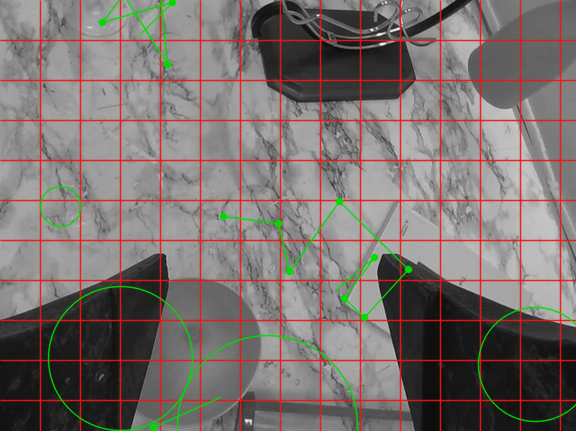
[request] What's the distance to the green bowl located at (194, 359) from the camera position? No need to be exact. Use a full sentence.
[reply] The green bowl located at (194, 359) appears at a camera distance of 28cm.
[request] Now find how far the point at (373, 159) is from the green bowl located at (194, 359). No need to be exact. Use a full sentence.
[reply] Taking depth into account, the green bowl located at (194, 359) and the point at (373, 159) are 32cm apart.
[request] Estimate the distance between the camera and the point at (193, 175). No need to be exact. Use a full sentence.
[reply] The point at (193, 175) has a depth from the camera of 40cm.
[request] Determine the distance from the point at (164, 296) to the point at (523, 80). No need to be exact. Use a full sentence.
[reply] Taking depth into account, the point at (164, 296) and the point at (523, 80) are 41cm apart.
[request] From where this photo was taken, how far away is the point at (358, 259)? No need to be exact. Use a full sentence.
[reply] The distance from the camera to the point at (358, 259) comes out to 42cm.
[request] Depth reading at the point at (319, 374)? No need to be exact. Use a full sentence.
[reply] From the viewpoint of this photo, the point at (319, 374) is 38cm away.
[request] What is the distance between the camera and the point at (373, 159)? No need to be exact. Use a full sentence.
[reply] In this image, the depth of the point at (373, 159) is roughly 46cm.
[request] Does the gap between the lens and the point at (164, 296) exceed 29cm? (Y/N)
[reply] N.
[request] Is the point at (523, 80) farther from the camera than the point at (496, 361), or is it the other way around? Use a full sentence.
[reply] For the point at (523, 80) versus the point at (496, 361), the deeper object is the point at (523, 80).
